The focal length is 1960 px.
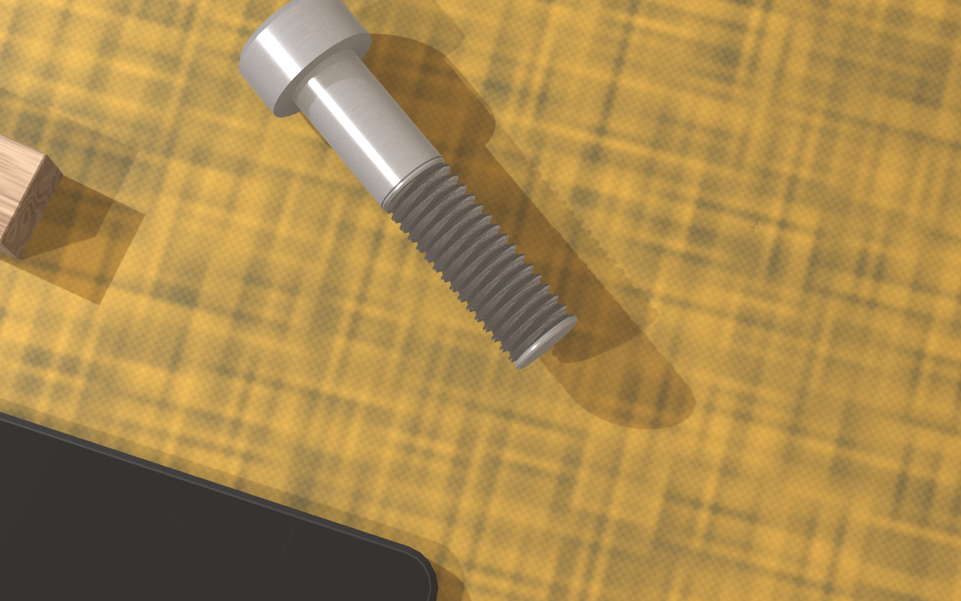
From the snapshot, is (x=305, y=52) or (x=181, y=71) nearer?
(x=305, y=52)

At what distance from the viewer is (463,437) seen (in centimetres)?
48.4

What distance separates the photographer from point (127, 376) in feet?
1.597

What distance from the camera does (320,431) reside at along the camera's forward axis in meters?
0.484

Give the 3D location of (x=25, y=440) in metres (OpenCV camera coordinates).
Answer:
(-0.110, 0.034, 0.475)

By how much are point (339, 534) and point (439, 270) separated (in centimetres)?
6.8

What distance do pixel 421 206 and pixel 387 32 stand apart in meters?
0.057

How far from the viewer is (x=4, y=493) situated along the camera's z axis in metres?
0.473

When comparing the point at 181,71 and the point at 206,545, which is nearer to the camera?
the point at 206,545

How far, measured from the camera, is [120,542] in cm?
47.1

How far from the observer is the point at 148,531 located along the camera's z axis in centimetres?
47.1

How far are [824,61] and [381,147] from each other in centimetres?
11.9

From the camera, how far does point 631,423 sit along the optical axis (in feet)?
1.592

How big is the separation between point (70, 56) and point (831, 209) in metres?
0.198

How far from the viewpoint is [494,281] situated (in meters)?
0.469

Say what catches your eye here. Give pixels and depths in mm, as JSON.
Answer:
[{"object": "bolt", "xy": [400, 169], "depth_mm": 471}]

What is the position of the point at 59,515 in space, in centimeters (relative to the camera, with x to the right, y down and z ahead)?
(-10.1, 5.2, 47.2)
